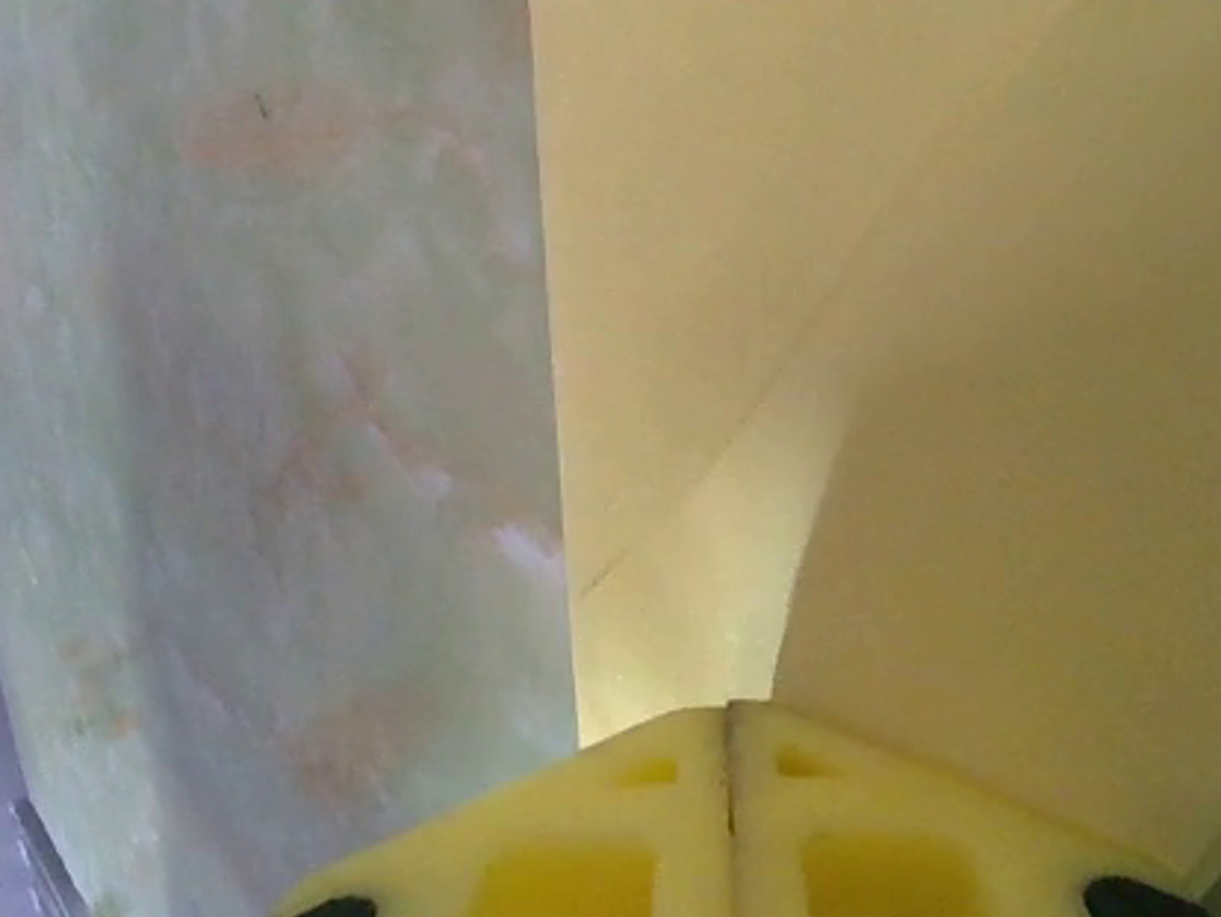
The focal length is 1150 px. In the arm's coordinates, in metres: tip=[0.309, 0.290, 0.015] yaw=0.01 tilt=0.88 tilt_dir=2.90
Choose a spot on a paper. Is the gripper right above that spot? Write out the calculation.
Paper: at (729, 343)
Where the gripper would land: (767, 740)
Error right in the picture ≈ -0.001 m
Error up in the picture ≈ 0.034 m
Picture right, in the arm's axes = (cos(yaw), sin(yaw)) = (cos(0.01), sin(0.01)) = (1.000, 0.010)
Picture up, in the arm's axes = (-sin(yaw), cos(yaw)) = (-0.010, 1.000)
Move = error right · picture right + error up · picture up = -0.001 · (1.000, 0.010) + 0.034 · (-0.010, 1.000) = (-0.001, 0.034) m
New position = tip + move = (0.309, 0.290) + (-0.001, 0.034) = (0.308, 0.324) m
Length of the move = √((-0.001)² + 0.034²) = 0.034 m
Lined up (within 0.02 m)? 0.034 ≥ 0.02, so no
